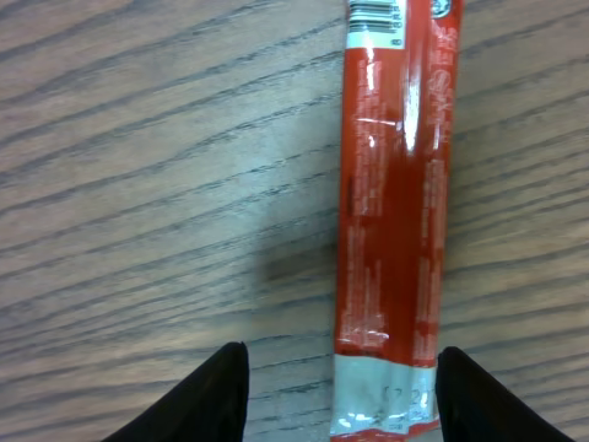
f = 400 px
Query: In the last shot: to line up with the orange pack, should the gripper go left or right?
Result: Right
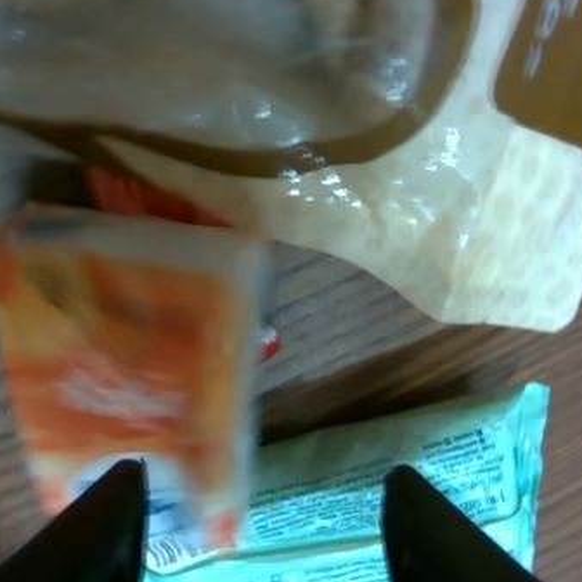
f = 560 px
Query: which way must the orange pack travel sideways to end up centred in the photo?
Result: Right
